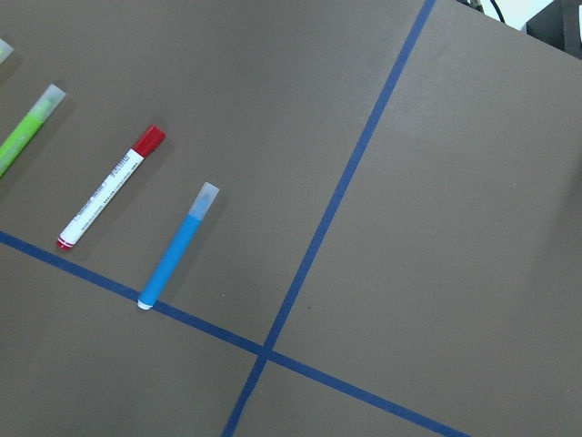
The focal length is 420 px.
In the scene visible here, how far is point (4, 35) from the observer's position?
397 millimetres

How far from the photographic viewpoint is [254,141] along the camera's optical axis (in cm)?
40.7

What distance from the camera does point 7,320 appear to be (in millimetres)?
389

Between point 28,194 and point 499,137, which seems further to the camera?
point 499,137

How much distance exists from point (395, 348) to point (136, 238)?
0.27 m

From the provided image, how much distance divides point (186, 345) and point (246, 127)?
0.711 feet

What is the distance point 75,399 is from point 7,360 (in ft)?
0.24

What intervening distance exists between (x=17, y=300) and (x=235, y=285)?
20.2 centimetres

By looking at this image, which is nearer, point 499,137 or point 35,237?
point 35,237

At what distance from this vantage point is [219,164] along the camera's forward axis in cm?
40.5

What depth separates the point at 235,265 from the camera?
403 millimetres

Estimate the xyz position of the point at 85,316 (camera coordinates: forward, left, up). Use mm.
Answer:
(393, 193, -93)

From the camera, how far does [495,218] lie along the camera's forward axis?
0.42m

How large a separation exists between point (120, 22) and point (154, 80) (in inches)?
2.56

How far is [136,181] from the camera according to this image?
0.40 metres

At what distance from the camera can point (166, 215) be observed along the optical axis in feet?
1.31

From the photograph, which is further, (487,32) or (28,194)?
(487,32)

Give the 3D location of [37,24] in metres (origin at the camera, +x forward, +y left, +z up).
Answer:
(0.399, 0.242, 0.184)

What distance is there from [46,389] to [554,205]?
0.52 meters

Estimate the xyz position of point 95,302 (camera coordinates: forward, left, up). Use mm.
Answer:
(394, 184, -81)

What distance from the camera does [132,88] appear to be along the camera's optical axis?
1.319 ft
